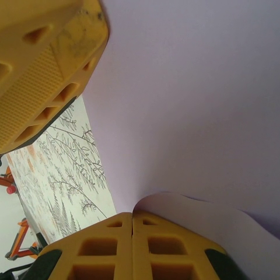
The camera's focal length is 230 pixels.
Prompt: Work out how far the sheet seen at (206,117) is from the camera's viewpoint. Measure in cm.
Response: 5.5 cm

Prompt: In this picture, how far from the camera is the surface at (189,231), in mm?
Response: 74 mm

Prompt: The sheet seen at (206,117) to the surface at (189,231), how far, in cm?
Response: 4.0 cm

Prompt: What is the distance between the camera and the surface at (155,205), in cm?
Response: 8.6 cm

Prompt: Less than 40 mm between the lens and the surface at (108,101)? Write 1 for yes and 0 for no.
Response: 0

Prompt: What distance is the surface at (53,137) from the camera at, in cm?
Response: 15.9 cm

